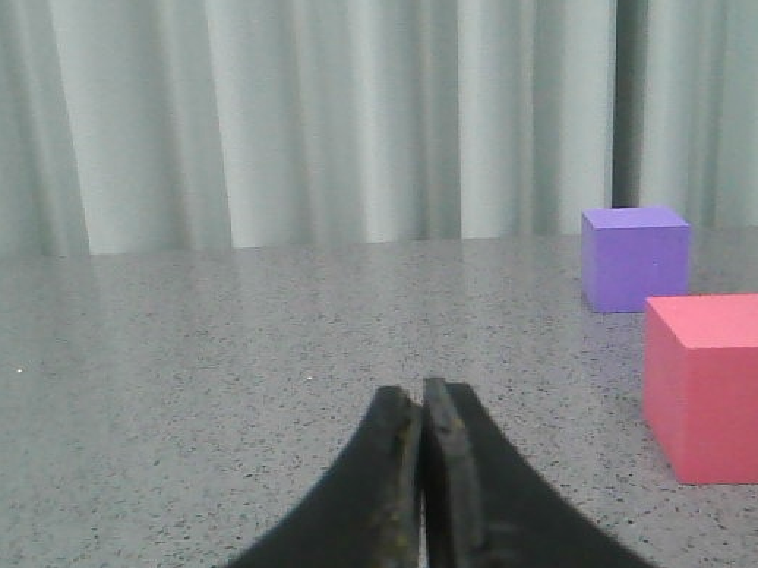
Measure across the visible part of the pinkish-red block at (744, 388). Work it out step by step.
True size ≈ 8.2 cm
Endpoints: (744, 294), (744, 482)
Size in the image = 482 - 294 = 188 px
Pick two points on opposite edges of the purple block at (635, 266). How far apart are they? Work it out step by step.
True size ≈ 7.3 cm
Endpoints: (635, 208), (635, 311)
Size in the image = 311 - 208 = 103 px
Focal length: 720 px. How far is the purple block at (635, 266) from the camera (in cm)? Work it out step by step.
Distance from the camera = focal length · true size / size in the image = 720 · 7.3 / 103 = 51.0 cm
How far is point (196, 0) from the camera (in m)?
0.679
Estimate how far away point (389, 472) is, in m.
0.088
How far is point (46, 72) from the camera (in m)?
0.702
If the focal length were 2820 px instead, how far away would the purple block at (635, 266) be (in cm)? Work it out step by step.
Distance from the camera = focal length · true size / size in the image = 2820 · 7.3 / 103 = 199.9 cm
